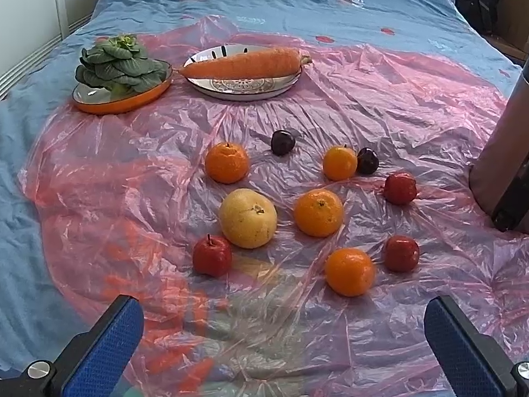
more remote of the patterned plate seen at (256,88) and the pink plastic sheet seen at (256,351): The patterned plate.
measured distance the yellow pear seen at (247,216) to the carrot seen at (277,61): 31.2 cm.
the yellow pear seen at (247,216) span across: 5.0 cm.
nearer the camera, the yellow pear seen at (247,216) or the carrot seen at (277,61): The yellow pear.
